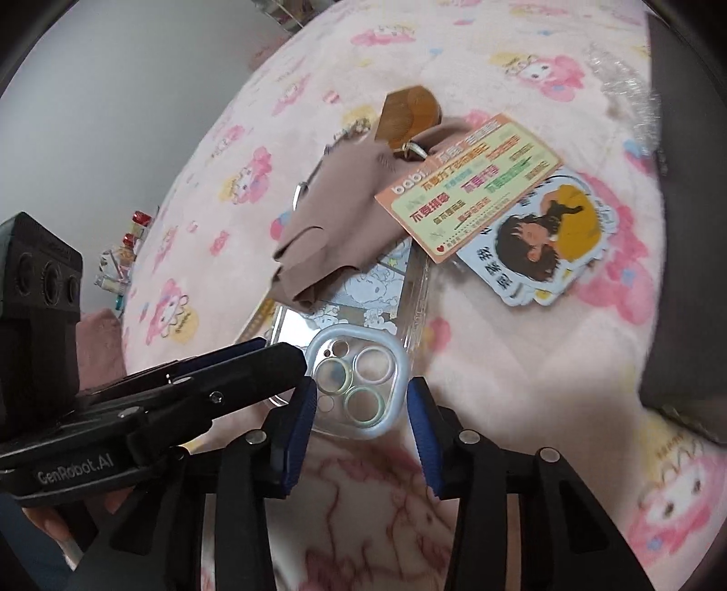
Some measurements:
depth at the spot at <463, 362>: 0.130 meters
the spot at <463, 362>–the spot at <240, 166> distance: 0.359 meters
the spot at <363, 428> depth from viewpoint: 0.119 meters
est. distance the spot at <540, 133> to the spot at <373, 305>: 0.170 meters
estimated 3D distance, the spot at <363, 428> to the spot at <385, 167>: 0.141 meters
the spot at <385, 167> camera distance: 0.149 meters
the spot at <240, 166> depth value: 0.318 meters
